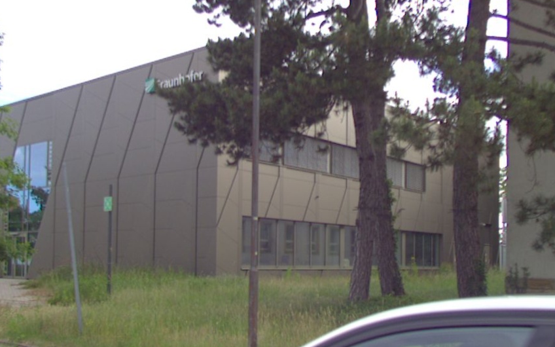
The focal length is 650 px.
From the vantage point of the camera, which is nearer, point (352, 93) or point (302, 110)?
point (352, 93)

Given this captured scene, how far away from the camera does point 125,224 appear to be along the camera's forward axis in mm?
30036

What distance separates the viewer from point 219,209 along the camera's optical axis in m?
26.5

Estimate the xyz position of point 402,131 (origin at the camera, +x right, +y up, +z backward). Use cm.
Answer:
(173, 55, -919)

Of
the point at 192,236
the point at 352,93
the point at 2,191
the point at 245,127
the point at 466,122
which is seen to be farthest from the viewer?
the point at 192,236

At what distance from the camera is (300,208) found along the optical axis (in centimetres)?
3076

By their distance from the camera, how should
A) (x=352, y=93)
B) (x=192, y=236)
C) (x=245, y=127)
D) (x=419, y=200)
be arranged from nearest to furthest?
(x=352, y=93), (x=245, y=127), (x=192, y=236), (x=419, y=200)

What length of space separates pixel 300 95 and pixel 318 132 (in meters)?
0.72

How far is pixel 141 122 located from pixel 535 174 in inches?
707

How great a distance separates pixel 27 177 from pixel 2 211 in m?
1.23

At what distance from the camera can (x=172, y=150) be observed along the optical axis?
1121 inches

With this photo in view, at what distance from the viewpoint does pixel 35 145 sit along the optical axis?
36.0 m

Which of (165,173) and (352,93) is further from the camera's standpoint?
(165,173)

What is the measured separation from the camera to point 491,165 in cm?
989

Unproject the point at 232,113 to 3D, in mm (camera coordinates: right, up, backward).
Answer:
(-878, 1121, -12860)

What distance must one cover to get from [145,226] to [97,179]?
4.30 metres

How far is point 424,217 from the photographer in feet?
132

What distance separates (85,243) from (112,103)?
684cm

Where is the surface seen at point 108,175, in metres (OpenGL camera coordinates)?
(-8.05, -0.11, -31.22)

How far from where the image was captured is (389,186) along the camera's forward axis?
18.2 metres

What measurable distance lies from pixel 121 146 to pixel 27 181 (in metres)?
15.5

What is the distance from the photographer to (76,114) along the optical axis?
33704 millimetres

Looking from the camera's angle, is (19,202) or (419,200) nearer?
(19,202)
